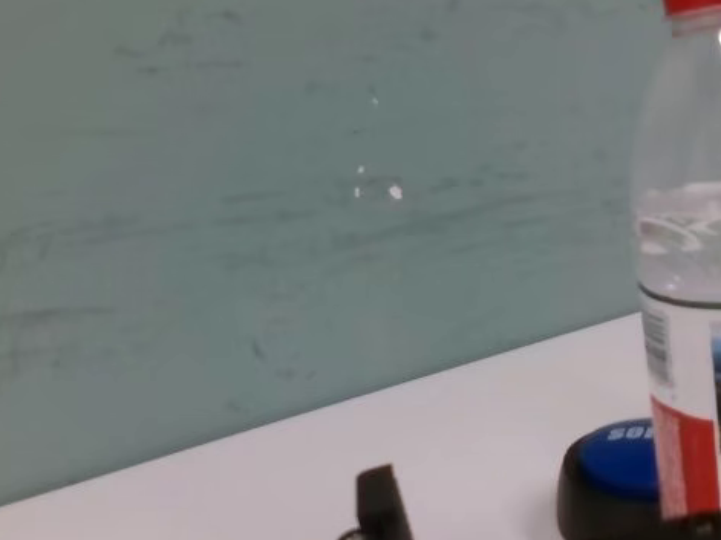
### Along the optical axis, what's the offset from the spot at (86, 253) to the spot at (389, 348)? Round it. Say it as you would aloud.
nine centimetres

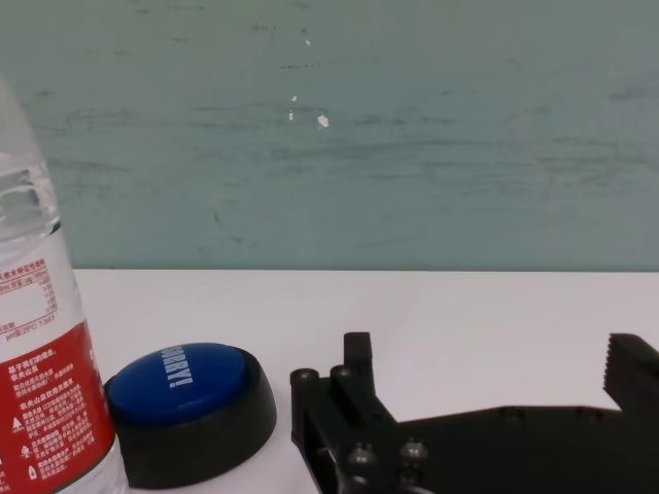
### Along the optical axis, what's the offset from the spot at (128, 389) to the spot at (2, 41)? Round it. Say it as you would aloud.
twenty-four centimetres

